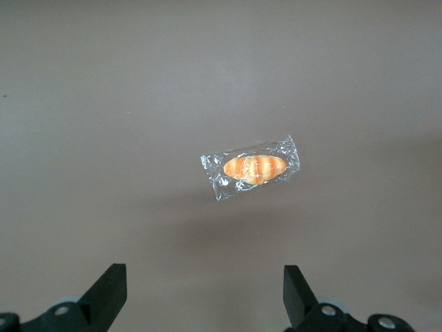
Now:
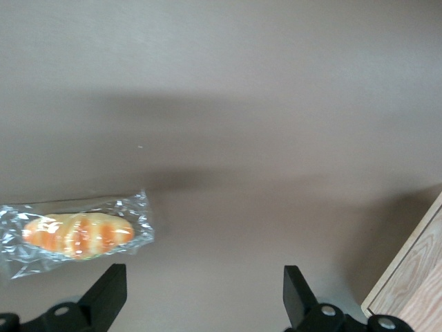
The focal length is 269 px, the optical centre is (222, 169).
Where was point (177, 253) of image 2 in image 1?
[319, 182]
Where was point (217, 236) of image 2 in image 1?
[346, 166]
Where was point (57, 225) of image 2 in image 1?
[243, 160]
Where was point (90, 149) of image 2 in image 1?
[257, 109]
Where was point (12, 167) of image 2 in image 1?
[217, 126]
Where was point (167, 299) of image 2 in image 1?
[315, 222]
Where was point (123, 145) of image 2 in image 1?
[276, 104]
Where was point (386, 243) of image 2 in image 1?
out of view
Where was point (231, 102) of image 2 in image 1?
[341, 64]
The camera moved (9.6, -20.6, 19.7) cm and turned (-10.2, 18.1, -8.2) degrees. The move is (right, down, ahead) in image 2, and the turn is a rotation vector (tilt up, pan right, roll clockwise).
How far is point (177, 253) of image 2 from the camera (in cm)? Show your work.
Match in image 1: (319, 182)
Lens distortion: small
Without the rotation = (319, 182) rotated by (10.2, -18.1, 8.2) degrees = (231, 141)
Parallax in y = 141 - 253 = -112 px
Pixels from centre = 141 - 169 = -28 px
Depth = (focal length · move down - pixels from centre · move ahead) / parallax = (269 · (-20.6) - (-28) · 19.7) / (-112) = (-5541.4 - (-551.6)) / (-112) = -4989.8 / (-112) = 44.6 cm
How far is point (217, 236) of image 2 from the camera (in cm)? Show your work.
Match in image 1: (346, 166)
Lens distortion: small
Without the rotation = (346, 166) rotated by (10.2, -18.1, 8.2) degrees = (257, 130)
Parallax in y = 130 - 236 = -106 px
Pixels from centre = 130 - 169 = -39 px
Depth = (focal length · move down - pixels from centre · move ahead) / parallax = (269 · (-20.6) - (-39) · 19.7) / (-106) = (-5541.4 - (-768.3)) / (-106) = -4773.1 / (-106) = 45.0 cm
